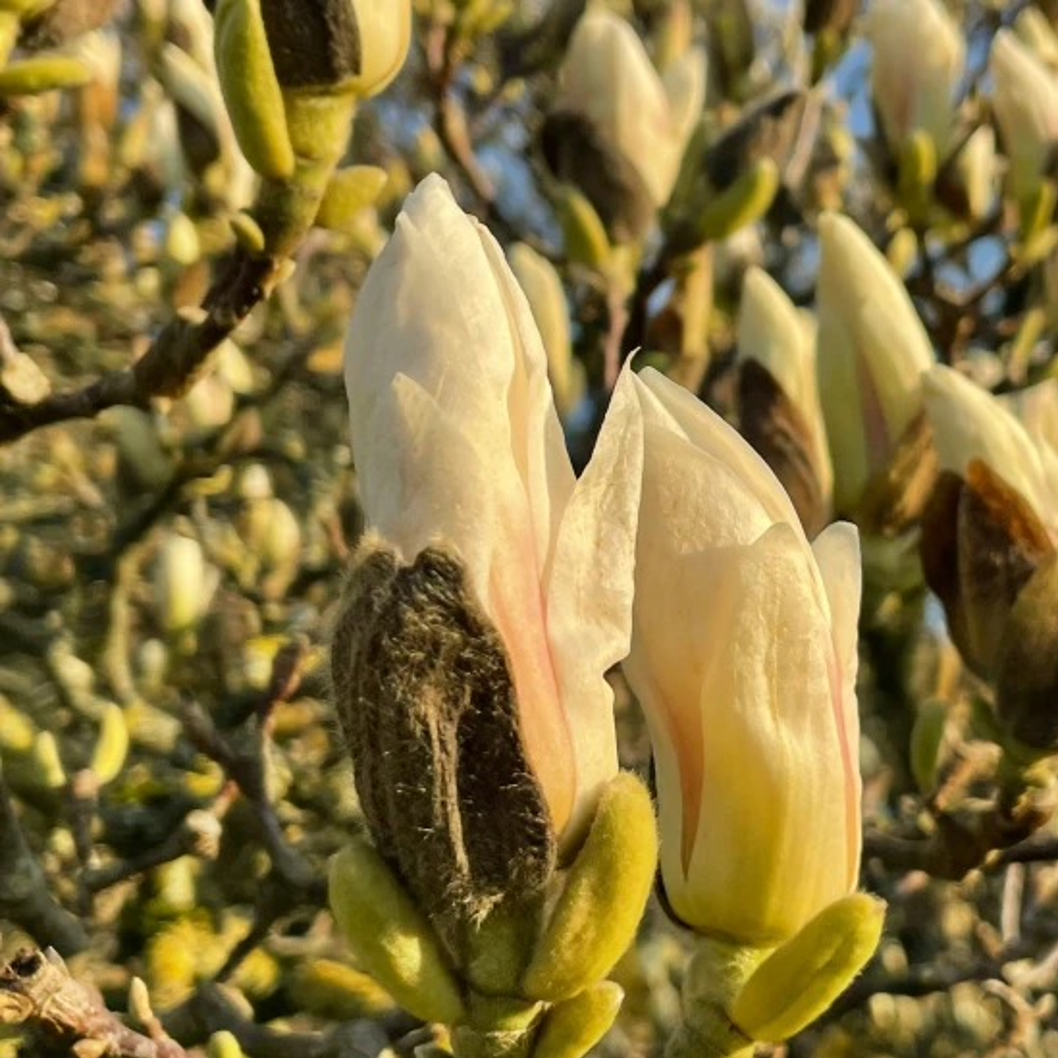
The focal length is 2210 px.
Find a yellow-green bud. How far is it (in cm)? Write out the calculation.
Location: (598, 895)
Edges: (555, 999), (642, 785)
Span in the image = sqrt((642 - 555)**2 + (999 - 785)**2) = 231 px
True span ~ 2.5 cm
Distance from the camera = focal length * true span / span in the image = 2210 * 2.5 / 231 = 23.9 cm
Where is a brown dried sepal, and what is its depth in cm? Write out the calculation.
Location: (436, 737)
Edges: (378, 540), (459, 956)
Span in the image = sqrt((459 - 378)**2 + (956 - 540)**2) = 424 px
True span ~ 4.6 cm
Distance from the camera = focal length * true span / span in the image = 2210 * 4.6 / 424 = 24.0 cm
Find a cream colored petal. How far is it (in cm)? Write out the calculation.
Location: (598, 598)
Edges: (575, 837), (621, 382)
Span in the image = sqrt((621 - 575)**2 + (837 - 382)**2) = 457 px
True span ~ 5.1 cm
Distance from the camera = focal length * true span / span in the image = 2210 * 5.1 / 457 = 24.7 cm
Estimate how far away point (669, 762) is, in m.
0.26
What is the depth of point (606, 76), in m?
0.45
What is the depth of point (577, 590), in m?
0.24
